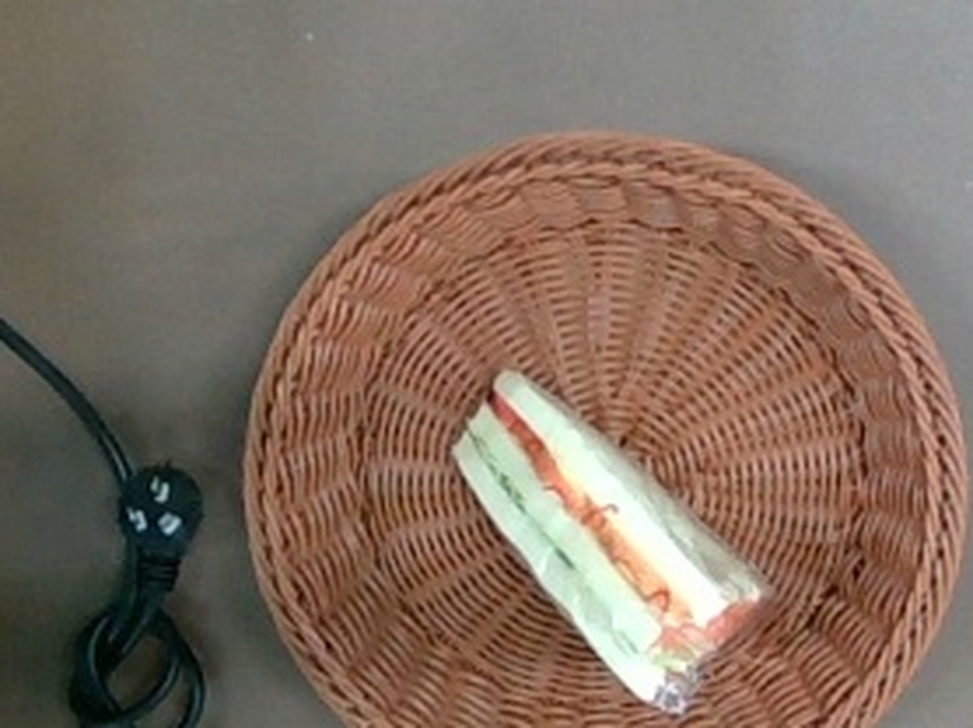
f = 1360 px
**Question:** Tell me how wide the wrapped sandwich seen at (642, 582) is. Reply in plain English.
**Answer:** I'd put it at 5.8 centimetres.

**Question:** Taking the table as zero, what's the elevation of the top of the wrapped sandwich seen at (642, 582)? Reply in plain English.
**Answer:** It reaches 12.7 centimetres.

